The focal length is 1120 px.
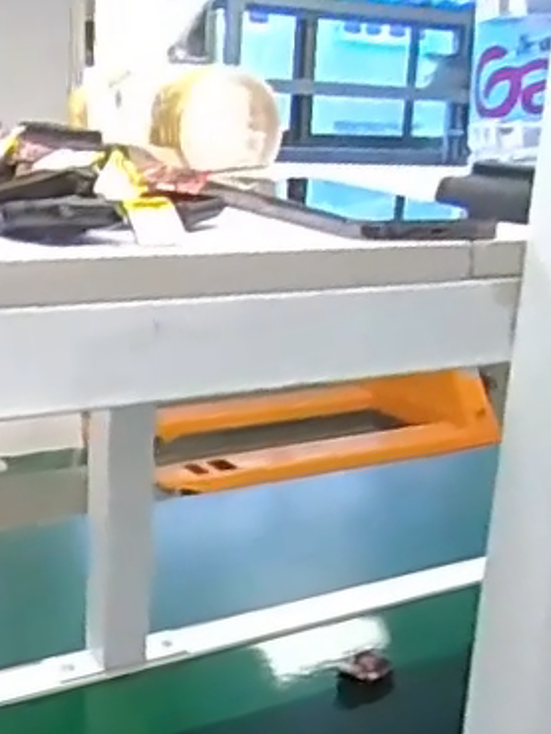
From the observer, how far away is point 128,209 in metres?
0.41

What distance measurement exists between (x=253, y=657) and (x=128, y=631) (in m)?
0.12

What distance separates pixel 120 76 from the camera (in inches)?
26.61

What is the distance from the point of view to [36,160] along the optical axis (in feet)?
1.40

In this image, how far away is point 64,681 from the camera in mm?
884

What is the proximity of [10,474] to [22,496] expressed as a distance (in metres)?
0.06

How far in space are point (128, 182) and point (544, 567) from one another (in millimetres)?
250

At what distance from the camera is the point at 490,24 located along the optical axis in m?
0.60

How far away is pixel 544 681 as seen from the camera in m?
0.52

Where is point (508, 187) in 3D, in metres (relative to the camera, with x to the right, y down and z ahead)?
(0.112, -0.086, 0.549)

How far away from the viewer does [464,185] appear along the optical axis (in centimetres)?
57.0

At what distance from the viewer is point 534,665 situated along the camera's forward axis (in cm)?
51.5

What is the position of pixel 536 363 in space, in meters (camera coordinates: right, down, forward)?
(0.113, -0.001, 0.491)

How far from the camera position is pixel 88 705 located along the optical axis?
942 mm

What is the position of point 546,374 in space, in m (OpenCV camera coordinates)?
(0.117, 0.004, 0.488)

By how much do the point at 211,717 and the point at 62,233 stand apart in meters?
0.65
